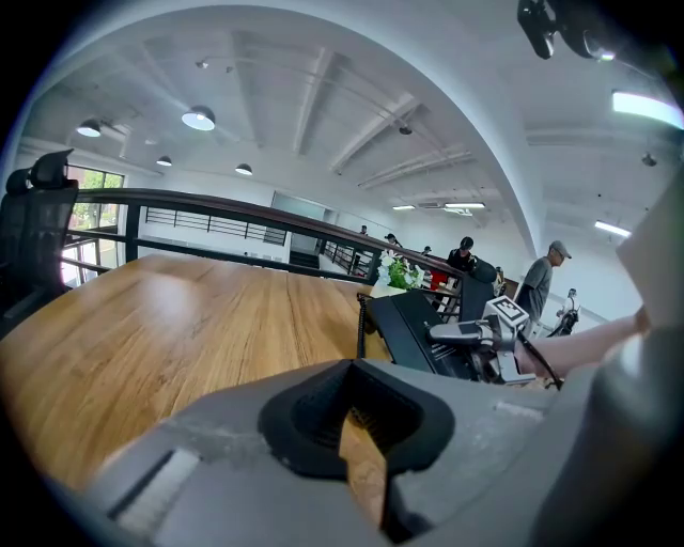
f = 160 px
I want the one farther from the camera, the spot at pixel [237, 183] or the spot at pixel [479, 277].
The spot at pixel [237, 183]
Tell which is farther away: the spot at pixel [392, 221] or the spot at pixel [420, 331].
The spot at pixel [392, 221]
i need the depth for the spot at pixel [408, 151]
2.71 m
